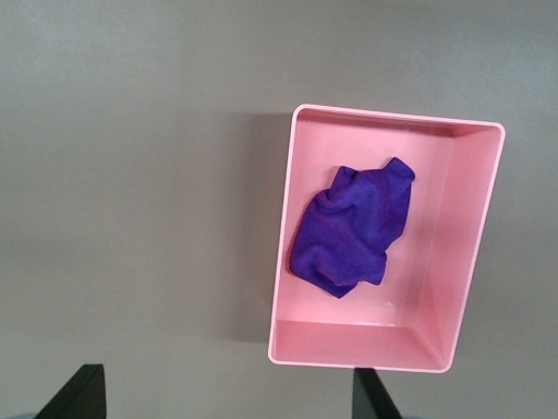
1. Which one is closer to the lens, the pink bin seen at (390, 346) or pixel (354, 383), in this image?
Pixel (354, 383), by the look of it.
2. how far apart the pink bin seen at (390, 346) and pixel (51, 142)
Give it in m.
Somewhere around 0.535 m.
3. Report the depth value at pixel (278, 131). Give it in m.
About 0.562 m.
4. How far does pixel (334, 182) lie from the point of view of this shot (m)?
Close to 0.564 m.
